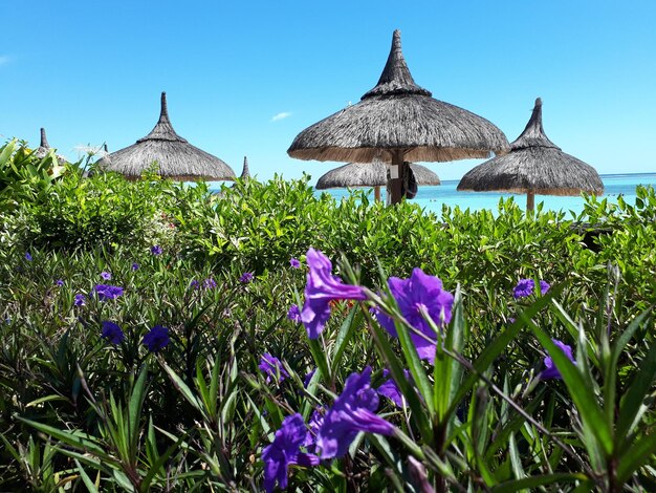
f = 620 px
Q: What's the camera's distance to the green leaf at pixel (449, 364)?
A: 448 millimetres
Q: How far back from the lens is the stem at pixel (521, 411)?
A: 407 millimetres
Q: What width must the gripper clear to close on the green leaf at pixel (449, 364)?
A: 20 millimetres
